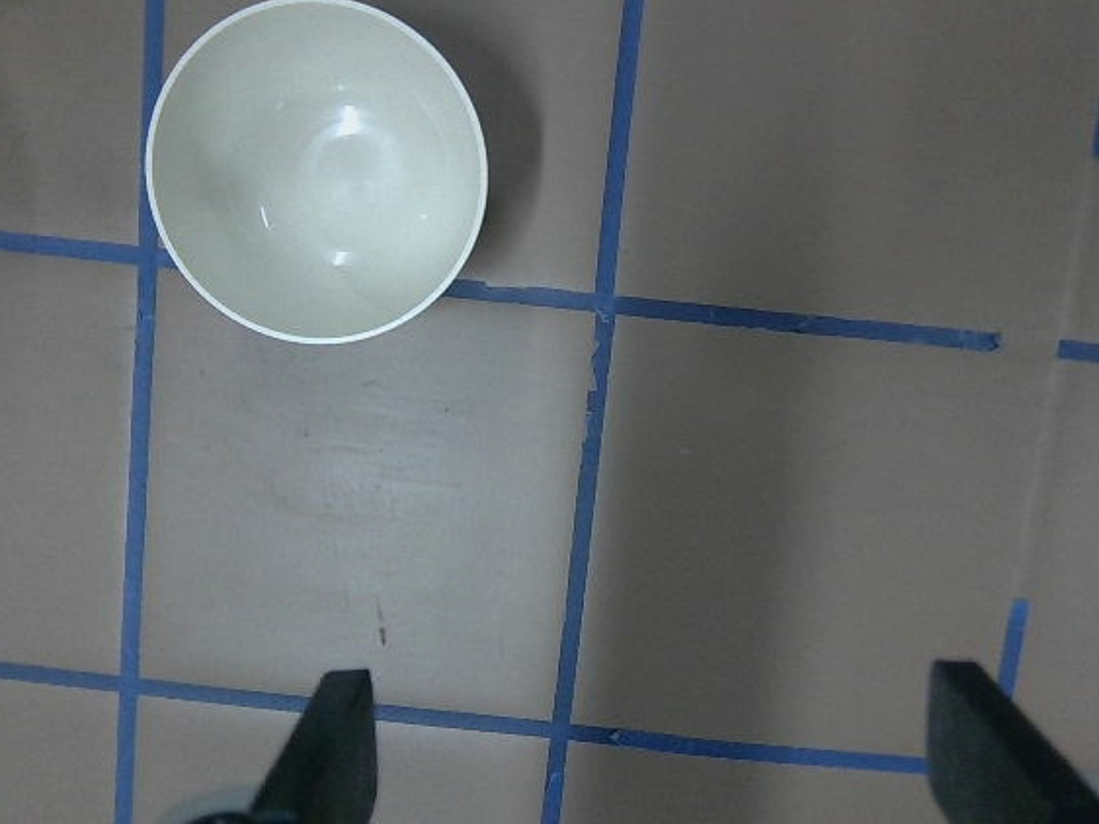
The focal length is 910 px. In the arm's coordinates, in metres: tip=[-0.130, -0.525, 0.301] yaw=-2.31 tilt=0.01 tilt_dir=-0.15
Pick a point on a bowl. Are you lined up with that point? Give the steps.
Bowl: pixel (317, 159)
Spot straight below the gripper: (607, 405)
Gap right in the picture ≈ -0.144 m
Gap up in the picture ≈ 0.131 m
Picture right, in the arm's axes = (cos(yaw), sin(yaw)) = (cos(-2.31), sin(-2.31)) = (-0.674, -0.739)
Picture up, in the arm's axes = (-sin(yaw), cos(yaw)) = (0.739, -0.674)
Move = gap right × picture right + gap up × picture up = -0.144 × (-0.674, -0.739) + 0.131 × (0.739, -0.674) = (0.194, 0.018) m
Goal = tip + move = (-0.130, -0.525) + (0.194, 0.018) = (0.064, -0.507) m
Length of the move = √(0.194² + 0.018²) = 0.195 m
Lined up (within 0.02 m)? 0.195 ≥ 0.02, so no
